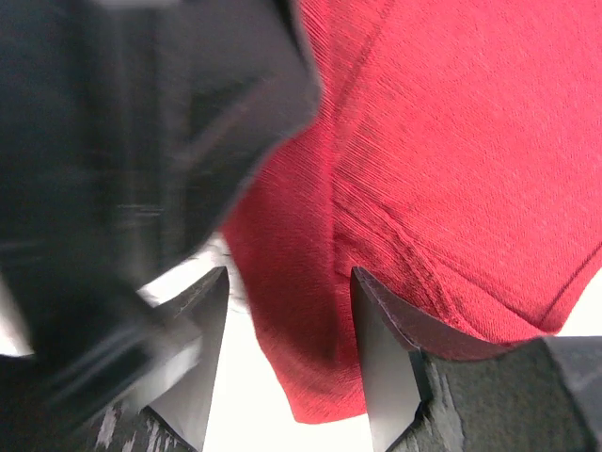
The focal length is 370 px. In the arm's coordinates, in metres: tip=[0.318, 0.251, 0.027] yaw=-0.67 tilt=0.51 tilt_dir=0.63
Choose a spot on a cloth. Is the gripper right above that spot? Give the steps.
Cloth: pixel (444, 173)
Going straight down, the gripper lands at: (288, 276)
Error right in the picture ≈ 0.067 m
Error up in the picture ≈ 0.036 m
Picture right, in the arm's axes = (cos(yaw), sin(yaw)) = (cos(-0.67), sin(-0.67)) = (0.784, -0.621)
Picture up, in the arm's axes = (-sin(yaw), cos(yaw)) = (0.621, 0.784)
Move = error right × picture right + error up × picture up = 0.067 × (0.784, -0.621) + 0.036 × (0.621, 0.784) = (0.075, -0.013) m
Target = tip + move = (0.318, 0.251) + (0.075, -0.013) = (0.393, 0.238) m
Length of the move = √(0.075² + (-0.013)²) = 0.076 m
Lined up (within 0.02 m)? 0.076 ≥ 0.02, so no
